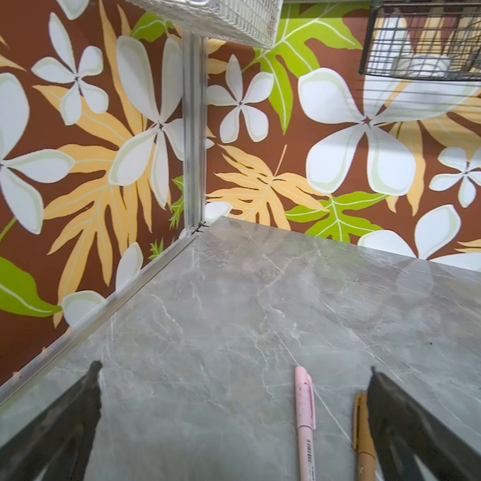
The separation between the fingertips and the pink pen near [305, 393] measures 19.5 cm.
